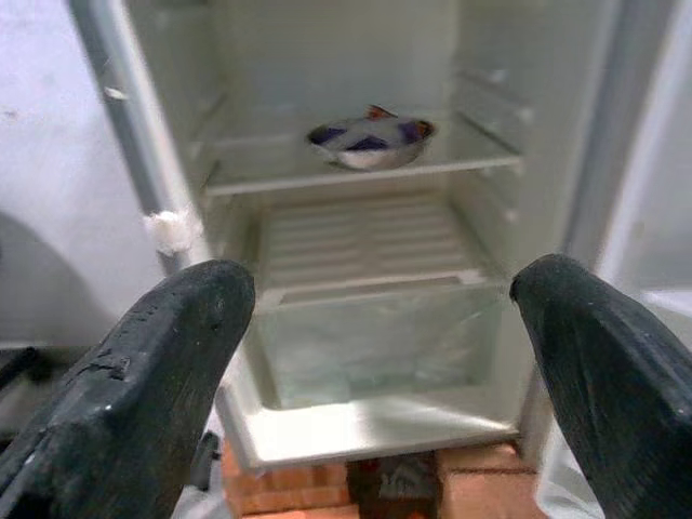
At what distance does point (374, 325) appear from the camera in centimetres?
62.5

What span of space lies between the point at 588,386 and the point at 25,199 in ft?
3.572

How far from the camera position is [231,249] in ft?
1.928

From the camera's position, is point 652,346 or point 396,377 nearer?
point 652,346

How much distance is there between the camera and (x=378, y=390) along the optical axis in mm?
704

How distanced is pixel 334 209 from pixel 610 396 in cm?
71.4

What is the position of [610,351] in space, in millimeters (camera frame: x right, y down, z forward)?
(41, 15, 67)

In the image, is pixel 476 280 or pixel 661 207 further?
pixel 476 280

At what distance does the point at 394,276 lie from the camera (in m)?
0.586

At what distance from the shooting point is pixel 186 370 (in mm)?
71

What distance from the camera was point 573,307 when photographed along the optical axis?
0.252ft

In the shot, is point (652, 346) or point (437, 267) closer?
point (652, 346)

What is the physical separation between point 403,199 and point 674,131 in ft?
1.702

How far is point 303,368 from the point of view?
661 millimetres

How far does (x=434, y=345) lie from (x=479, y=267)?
0.484 ft

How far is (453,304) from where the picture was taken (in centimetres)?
61.1

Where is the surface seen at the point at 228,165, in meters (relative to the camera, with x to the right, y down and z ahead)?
(-0.137, -0.108, 0.513)

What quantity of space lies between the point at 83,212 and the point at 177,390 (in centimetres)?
99.2

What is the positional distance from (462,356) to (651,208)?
16.87 inches

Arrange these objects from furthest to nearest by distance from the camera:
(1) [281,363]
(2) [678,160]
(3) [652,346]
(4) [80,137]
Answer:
(4) [80,137] → (1) [281,363] → (2) [678,160] → (3) [652,346]

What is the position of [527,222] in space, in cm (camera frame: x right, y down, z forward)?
(21.6, -4.1, 51.1)

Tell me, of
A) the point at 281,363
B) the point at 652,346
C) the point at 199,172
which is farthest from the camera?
the point at 281,363

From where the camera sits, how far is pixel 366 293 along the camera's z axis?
58.2 cm
